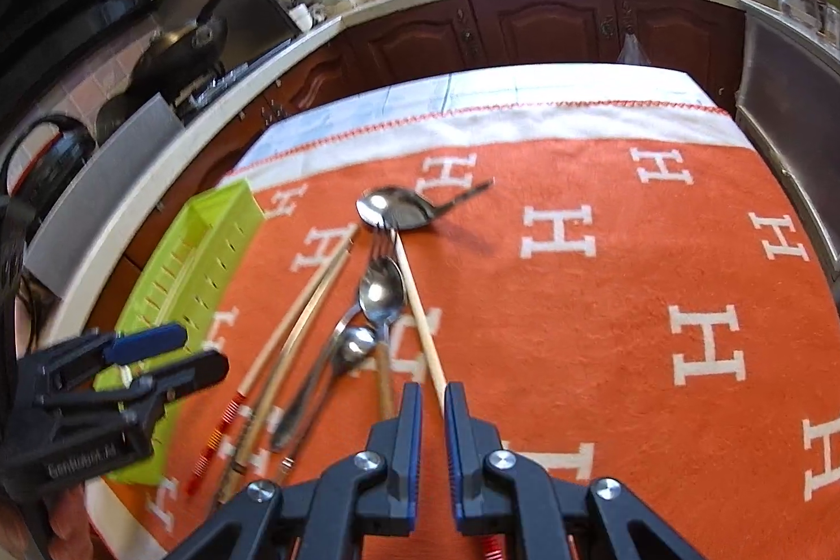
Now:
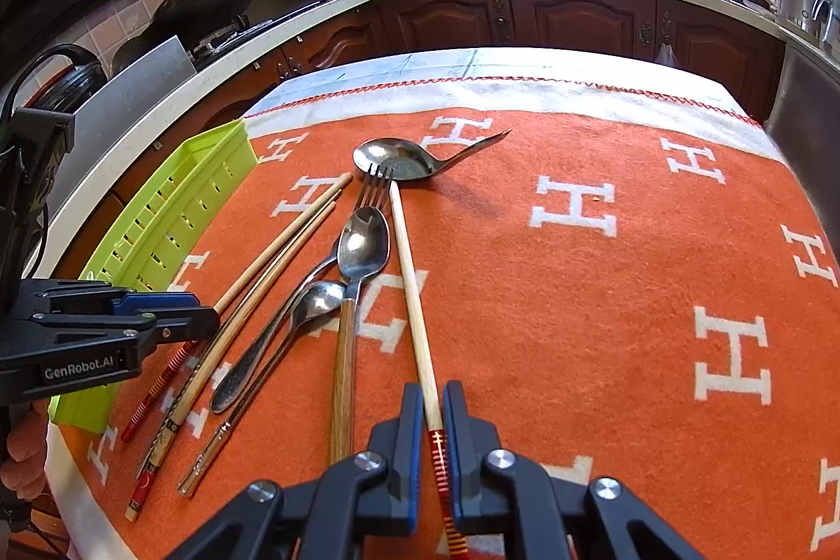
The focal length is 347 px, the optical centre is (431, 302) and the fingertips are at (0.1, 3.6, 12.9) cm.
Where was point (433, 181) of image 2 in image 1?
[433, 225]
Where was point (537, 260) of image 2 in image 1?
[531, 287]
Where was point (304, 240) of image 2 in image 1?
[327, 291]
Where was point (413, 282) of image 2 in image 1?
[423, 316]
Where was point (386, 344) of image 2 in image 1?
[416, 375]
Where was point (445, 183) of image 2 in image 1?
[444, 226]
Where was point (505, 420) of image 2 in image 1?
[521, 422]
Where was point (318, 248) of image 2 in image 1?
[342, 297]
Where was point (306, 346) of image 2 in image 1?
[350, 385]
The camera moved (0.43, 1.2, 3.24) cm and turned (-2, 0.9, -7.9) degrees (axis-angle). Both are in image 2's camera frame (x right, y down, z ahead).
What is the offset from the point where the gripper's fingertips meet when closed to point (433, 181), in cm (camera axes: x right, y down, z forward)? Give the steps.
Match in image 1: (433, 225)
Lens distortion: too large to triangulate
Estimated depth ≈ 20.3 cm
Right of the camera ≈ 0.2 cm
Down from the camera ≈ -7.4 cm
From the fingertips = (right, down, depth) - fingertips = (0.2, -7.4, 20.3) - (0.1, 3.6, 12.9) = (0.1, -11.0, 7.4) cm
Between the fingers? no
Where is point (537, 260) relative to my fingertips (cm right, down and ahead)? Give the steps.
Match in image 1: (531, 287)
Lens distortion: small
Without the rotation = (531, 287) rotated by (2, -0.9, 7.9) degrees = (527, 288)
Shift in y = 288 - 260 = 28 px
Pixels from centre = 288 - 302 = -14 px
Depth = (focal length * move down - pixels from centre * move ahead) / shift = (347 * 1.2 - (-14) * 3.24) / 28 = (416.4 - (-45.36)) / 28 = 461.76 / 28 = 16.5 cm
Right of the camera ≈ 5.3 cm
Down from the camera ≈ -2.1 cm
From the fingertips = (right, down, depth) - fingertips = (5.3, -2.1, 16.5) - (0.1, 3.6, 12.9) = (5.2, -5.7, 3.6) cm
Between the fingers? no
